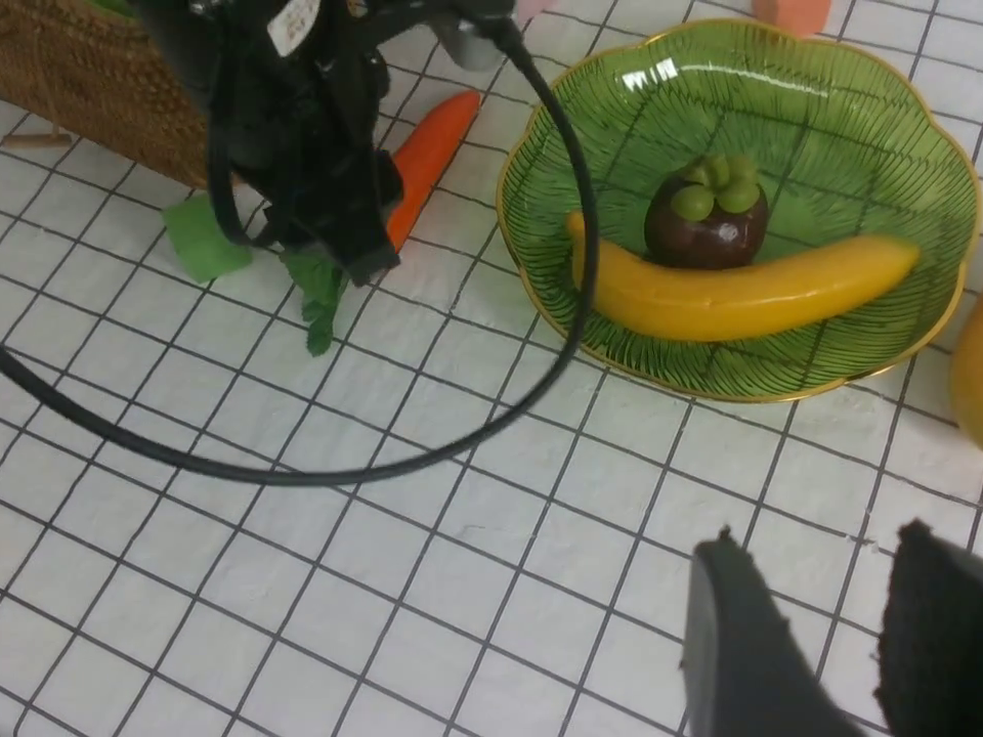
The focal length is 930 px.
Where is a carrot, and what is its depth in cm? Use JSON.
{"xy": [424, 155], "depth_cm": 55.2}
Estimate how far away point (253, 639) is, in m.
0.460
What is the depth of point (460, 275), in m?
0.541
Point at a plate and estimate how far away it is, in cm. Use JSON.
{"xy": [729, 88], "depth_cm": 56.4}
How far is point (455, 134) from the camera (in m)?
0.571
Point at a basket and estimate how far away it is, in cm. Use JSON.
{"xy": [65, 57], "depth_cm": 52.5}
